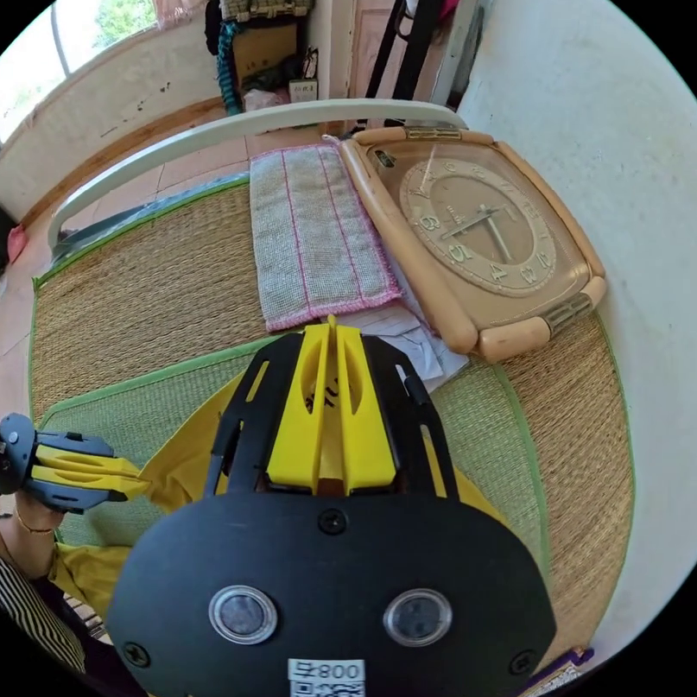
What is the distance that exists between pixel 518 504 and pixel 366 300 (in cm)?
37.7

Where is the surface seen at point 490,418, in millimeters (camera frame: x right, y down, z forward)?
(197, 98, 299)

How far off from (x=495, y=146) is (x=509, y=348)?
0.509 m

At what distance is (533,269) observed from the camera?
32.6cm

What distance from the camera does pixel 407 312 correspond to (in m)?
0.324

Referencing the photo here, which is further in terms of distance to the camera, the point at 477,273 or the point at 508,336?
the point at 477,273

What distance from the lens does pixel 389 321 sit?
1.044 feet

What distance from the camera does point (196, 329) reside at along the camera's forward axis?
0.993 feet

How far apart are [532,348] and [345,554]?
1.050ft

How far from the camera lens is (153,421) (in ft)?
0.863

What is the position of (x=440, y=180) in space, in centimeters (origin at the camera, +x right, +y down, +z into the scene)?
(17.5, -30.6, 36.3)

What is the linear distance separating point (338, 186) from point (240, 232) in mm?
186

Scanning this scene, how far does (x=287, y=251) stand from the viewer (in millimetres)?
319

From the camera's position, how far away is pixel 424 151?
1.205 ft

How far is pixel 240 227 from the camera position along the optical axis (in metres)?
0.348

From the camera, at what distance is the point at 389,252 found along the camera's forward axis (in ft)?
1.116

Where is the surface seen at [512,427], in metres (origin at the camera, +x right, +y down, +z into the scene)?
(0.238, 0.116, 0.296)

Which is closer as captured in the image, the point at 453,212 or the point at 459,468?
the point at 459,468

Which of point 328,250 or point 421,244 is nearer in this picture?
point 421,244

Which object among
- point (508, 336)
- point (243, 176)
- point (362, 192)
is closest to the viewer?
point (508, 336)

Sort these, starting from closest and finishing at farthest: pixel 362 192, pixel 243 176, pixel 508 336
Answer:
1. pixel 508 336
2. pixel 362 192
3. pixel 243 176

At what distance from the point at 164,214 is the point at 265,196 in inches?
8.69

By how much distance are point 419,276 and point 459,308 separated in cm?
6.0
